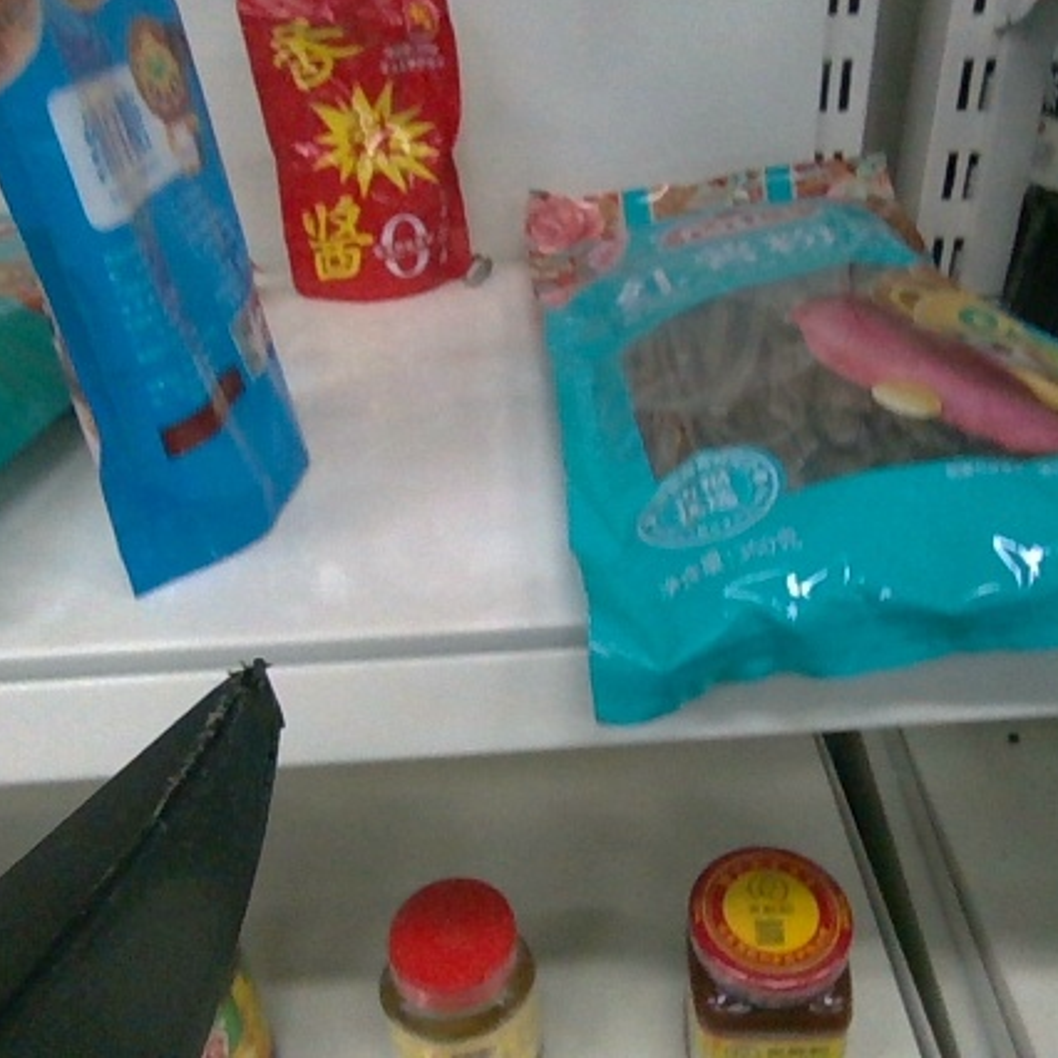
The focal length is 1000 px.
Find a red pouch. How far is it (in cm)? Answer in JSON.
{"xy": [358, 115], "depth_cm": 48.4}
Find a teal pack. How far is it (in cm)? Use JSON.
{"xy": [892, 415], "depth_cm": 29.0}
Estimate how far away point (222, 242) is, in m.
0.32
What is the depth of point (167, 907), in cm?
7.6
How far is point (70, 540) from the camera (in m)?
0.32
